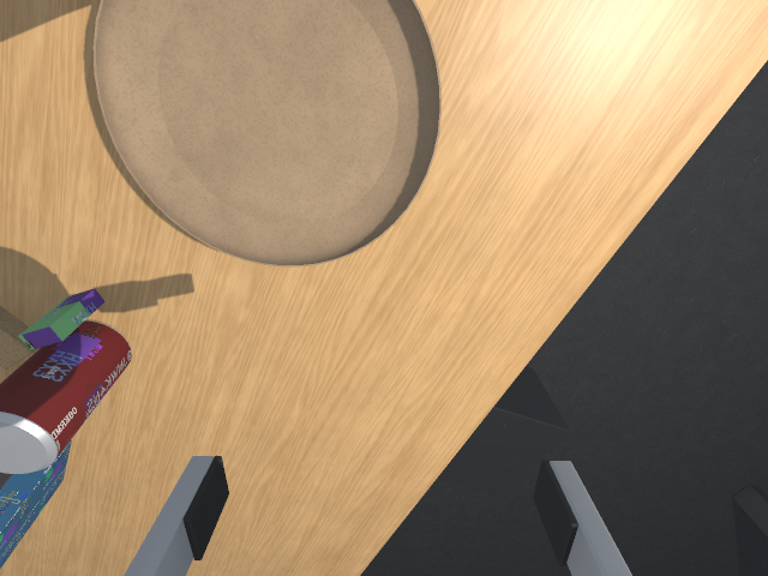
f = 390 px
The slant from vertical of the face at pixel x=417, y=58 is 56°.
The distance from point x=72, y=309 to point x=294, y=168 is 223 mm.
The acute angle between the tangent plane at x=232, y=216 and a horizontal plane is 20°.
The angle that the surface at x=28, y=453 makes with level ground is 0°.
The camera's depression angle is 61°.
